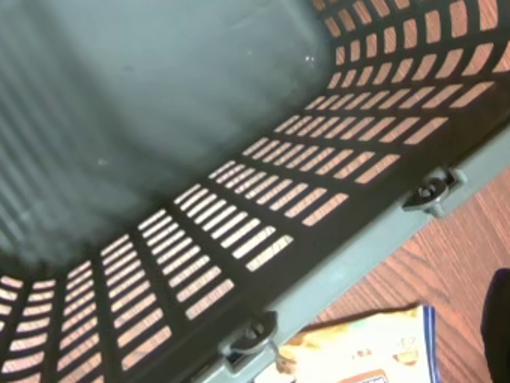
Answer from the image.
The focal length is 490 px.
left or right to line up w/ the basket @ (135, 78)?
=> Left
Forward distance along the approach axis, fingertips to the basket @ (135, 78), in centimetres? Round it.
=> Approximately 34 centimetres
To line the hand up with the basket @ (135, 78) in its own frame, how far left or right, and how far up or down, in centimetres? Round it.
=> Left 8 centimetres; down 8 centimetres
